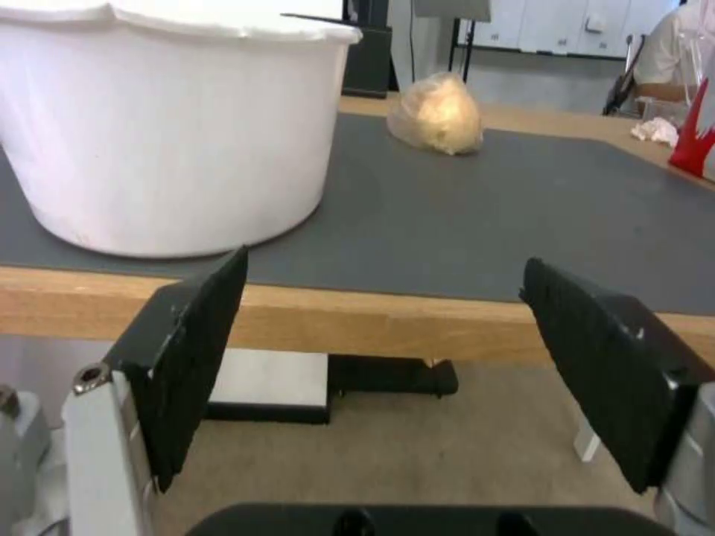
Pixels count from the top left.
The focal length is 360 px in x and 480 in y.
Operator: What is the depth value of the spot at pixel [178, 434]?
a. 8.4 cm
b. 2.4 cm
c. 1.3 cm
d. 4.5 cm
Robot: a
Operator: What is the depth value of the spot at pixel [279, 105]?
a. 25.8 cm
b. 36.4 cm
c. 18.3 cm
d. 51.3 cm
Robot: c
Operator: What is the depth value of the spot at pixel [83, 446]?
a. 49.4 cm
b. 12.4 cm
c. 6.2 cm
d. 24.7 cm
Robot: c
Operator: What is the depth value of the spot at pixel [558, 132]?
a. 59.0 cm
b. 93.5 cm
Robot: a
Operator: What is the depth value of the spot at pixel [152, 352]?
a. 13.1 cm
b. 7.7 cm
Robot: b
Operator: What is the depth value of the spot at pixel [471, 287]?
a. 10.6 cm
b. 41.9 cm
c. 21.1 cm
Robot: c
